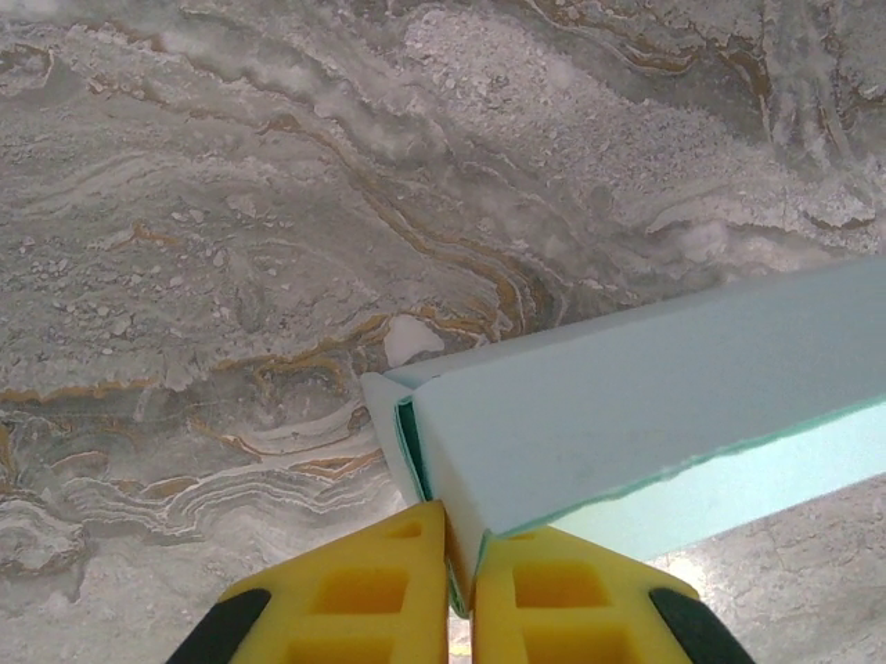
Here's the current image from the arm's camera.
<question>I'd like to know the vertical offset, gripper frame, from my fingers' line to the paper box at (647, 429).
1. up 25 millimetres
2. down 25 millimetres</question>
<answer>1.</answer>
<question>how far sideways is the paper box from the tool tip
1. right 27 millimetres
2. left 27 millimetres</question>
<answer>1.</answer>
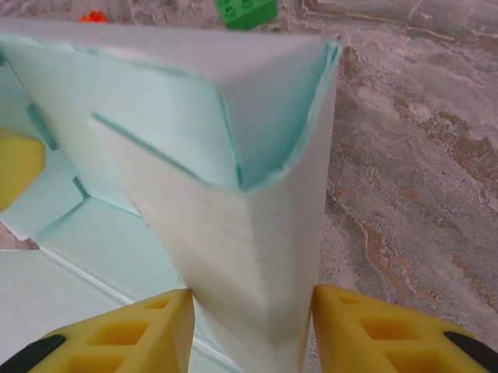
<question>I'd like to know the vertical offset, gripper frame, from my fingers' line to the green block.
1. down 95 millimetres
2. up 95 millimetres</question>
<answer>2.</answer>
<question>how far sideways is the green block from the tool tip
Report lengths in millimeters.</question>
<answer>left 7 millimetres</answer>
